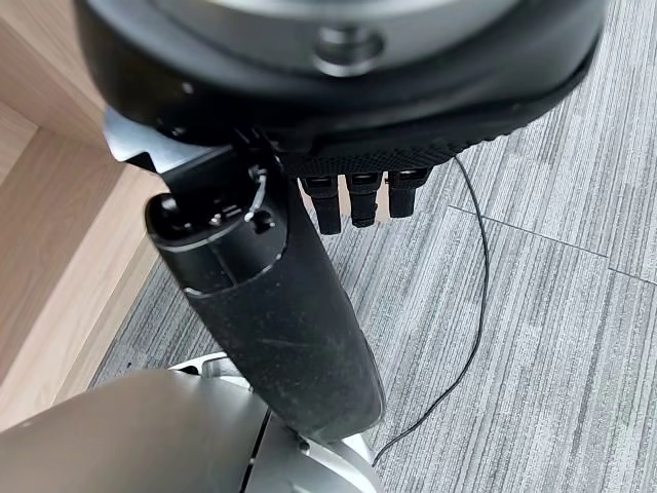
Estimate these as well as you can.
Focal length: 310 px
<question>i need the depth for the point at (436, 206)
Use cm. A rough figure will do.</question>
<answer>66 centimetres</answer>
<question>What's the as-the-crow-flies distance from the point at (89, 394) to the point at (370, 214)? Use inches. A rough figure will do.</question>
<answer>6 inches</answer>
